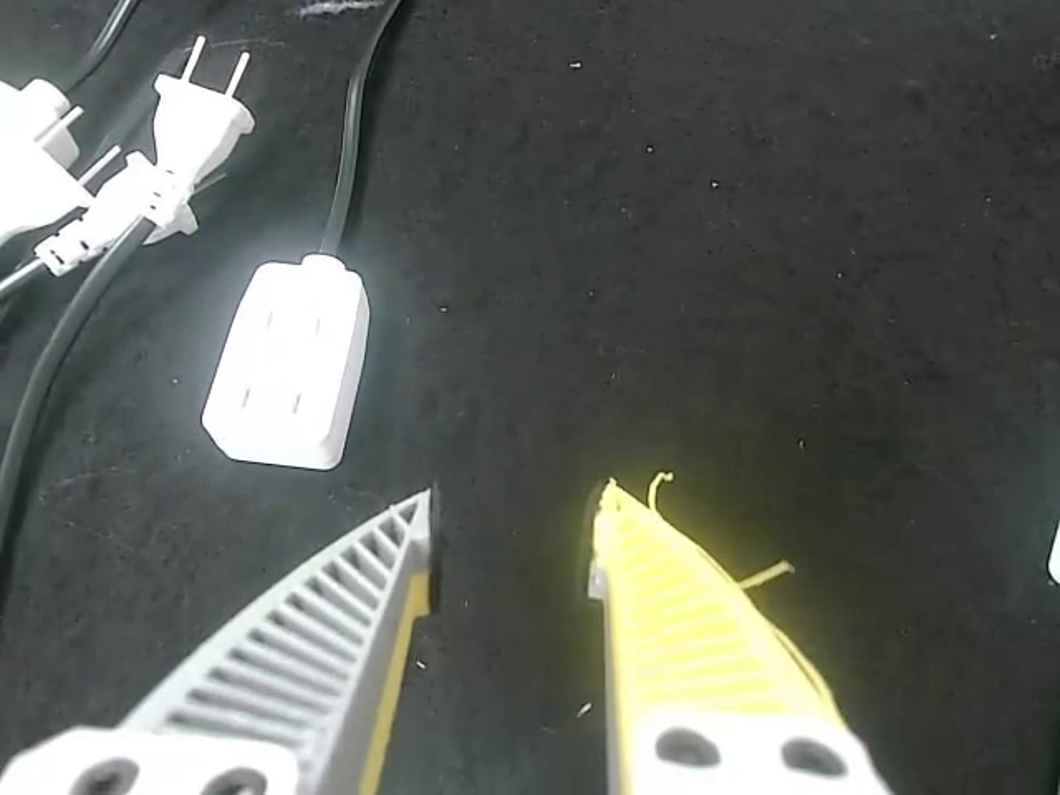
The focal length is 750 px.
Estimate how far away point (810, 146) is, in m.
0.235
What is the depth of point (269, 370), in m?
0.176
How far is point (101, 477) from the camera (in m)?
0.186
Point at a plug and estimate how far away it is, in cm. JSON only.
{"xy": [282, 398], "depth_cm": 17.3}
